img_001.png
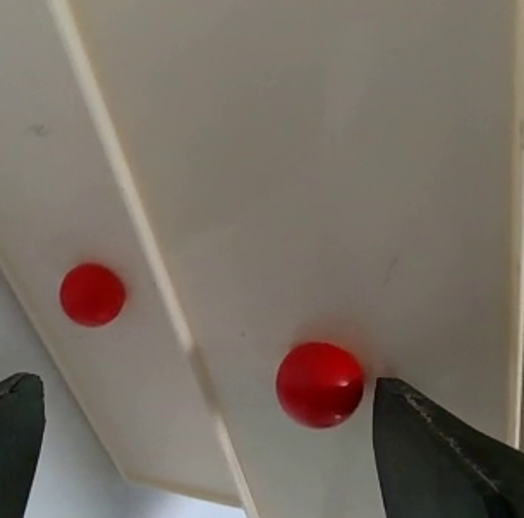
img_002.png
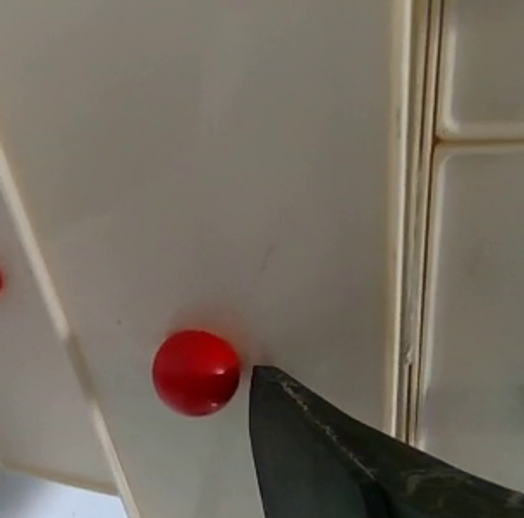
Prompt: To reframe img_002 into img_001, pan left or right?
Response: left

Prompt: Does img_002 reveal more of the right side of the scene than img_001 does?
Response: yes

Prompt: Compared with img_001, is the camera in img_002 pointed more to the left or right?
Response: right

